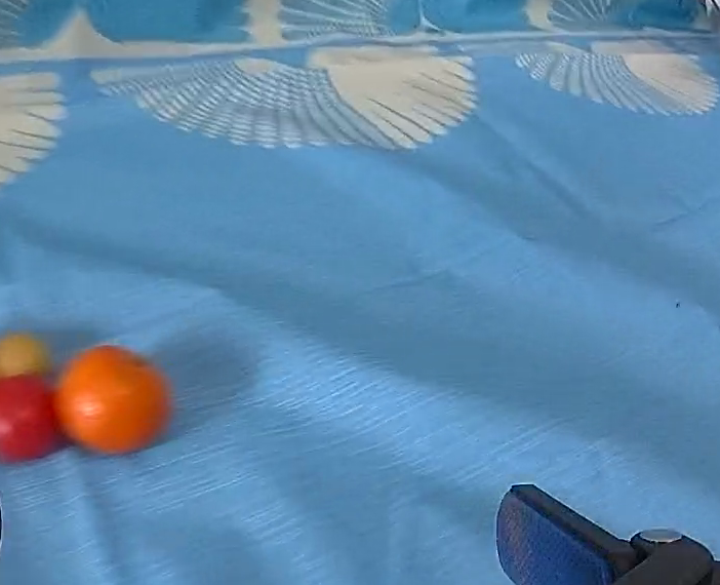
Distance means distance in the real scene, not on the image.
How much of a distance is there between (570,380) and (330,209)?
14.5 centimetres

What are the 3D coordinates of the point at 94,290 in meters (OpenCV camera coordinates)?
(-0.104, -0.001, 0.291)

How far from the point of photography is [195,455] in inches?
9.65

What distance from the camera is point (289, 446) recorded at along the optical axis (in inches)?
9.94

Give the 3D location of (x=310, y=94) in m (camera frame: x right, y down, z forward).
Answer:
(-0.030, -0.125, 0.479)

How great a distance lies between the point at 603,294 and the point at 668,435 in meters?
0.089

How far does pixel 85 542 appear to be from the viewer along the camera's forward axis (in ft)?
0.695

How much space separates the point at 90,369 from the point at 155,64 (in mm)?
302

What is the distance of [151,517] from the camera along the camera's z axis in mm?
223

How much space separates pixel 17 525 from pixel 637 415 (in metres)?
0.228

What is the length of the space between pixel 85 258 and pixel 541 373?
194mm

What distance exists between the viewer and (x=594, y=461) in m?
0.264

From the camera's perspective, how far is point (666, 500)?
253 mm

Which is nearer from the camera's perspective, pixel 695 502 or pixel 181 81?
pixel 695 502

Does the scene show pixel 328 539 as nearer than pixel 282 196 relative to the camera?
Yes

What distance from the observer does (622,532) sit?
9.41 inches

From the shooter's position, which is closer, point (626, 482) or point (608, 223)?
point (626, 482)

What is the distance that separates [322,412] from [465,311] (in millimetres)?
89

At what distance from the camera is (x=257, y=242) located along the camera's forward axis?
34.3cm

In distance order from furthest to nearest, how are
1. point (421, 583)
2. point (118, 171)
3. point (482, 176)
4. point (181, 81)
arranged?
point (181, 81), point (482, 176), point (118, 171), point (421, 583)

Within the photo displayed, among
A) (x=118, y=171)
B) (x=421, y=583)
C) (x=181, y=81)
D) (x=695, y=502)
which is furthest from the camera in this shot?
(x=181, y=81)

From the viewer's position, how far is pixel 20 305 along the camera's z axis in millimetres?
280

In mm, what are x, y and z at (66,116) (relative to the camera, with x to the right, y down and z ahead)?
(-169, -104, 416)
